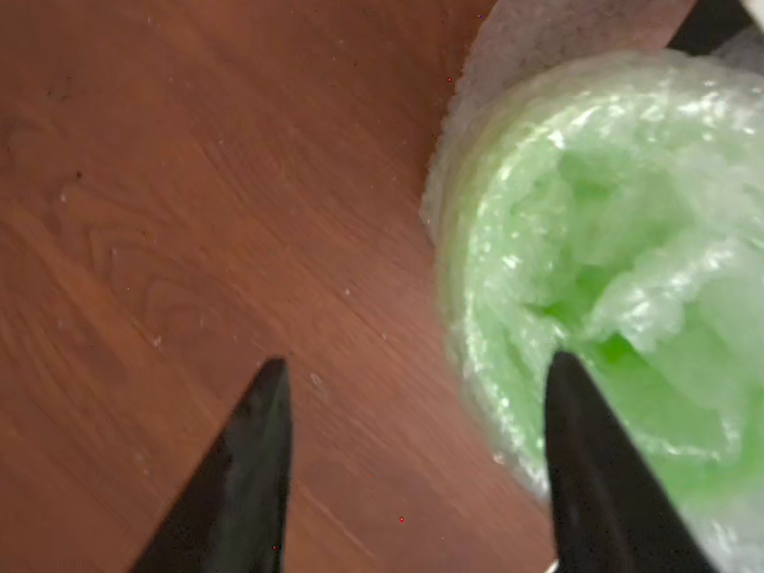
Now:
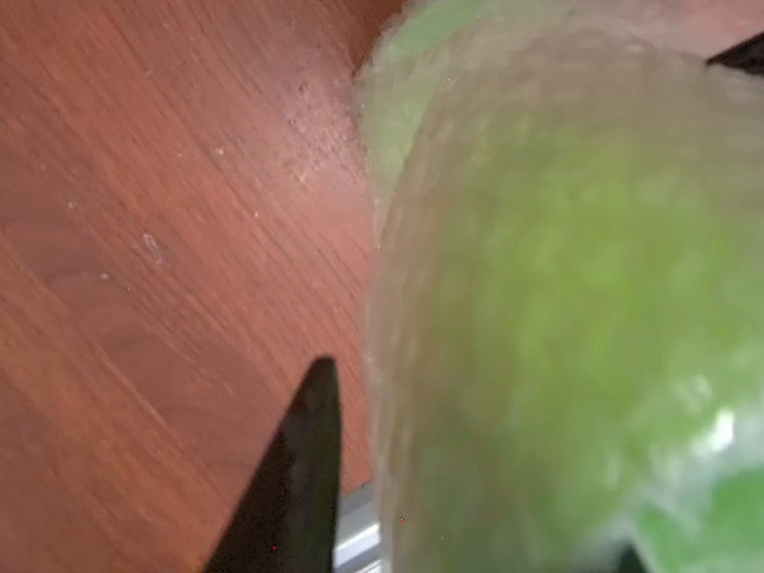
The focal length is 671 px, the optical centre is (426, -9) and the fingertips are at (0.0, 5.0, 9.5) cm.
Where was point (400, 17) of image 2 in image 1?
[436, 154]
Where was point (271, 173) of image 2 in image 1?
[385, 300]
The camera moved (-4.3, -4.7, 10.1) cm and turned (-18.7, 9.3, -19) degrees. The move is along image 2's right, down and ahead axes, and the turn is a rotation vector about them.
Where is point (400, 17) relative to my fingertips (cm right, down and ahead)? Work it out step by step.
In image 1: (436, 154)
Lens distortion: small, but non-square pixels can throw off triangulation
Depth ≈ 21.2 cm
Right of the camera = (x - centre x) × depth / focal length = (400 - 426) × 21.2 / 671 = -0.8 cm
Down from the camera = (y - centre y) × depth / focal length = (17 - (-9)) × 21.2 / 671 = 0.8 cm
From the fingertips = (right, down, depth) - fingertips = (-0.8, 0.8, 21.2) - (0.0, 5.0, 9.5) = (-0.8, -4.2, 11.7) cm
Between the fingers? no
